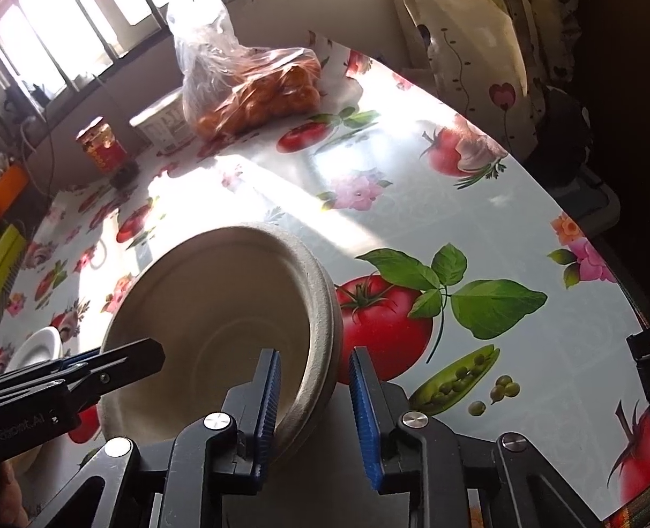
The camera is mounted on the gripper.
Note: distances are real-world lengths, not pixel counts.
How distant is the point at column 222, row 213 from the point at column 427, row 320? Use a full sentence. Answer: The distance from the point at column 427, row 320 to the point at column 222, row 213 is 22.4 centimeters.
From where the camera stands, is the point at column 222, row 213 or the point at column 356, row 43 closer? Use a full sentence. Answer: The nearer to the camera, of the point at column 222, row 213 and the point at column 356, row 43, is the point at column 222, row 213.
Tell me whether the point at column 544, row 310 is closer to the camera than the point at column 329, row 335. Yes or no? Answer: No.
